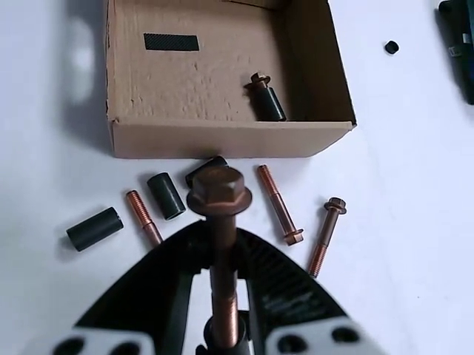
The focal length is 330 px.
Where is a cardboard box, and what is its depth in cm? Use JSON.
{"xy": [223, 137], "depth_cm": 24.9}
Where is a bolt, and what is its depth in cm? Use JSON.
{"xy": [218, 191], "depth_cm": 11.2}
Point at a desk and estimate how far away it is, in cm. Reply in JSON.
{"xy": [415, 186], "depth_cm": 35.4}
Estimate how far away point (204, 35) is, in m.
0.33
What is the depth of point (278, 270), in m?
0.10
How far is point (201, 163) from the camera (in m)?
0.29
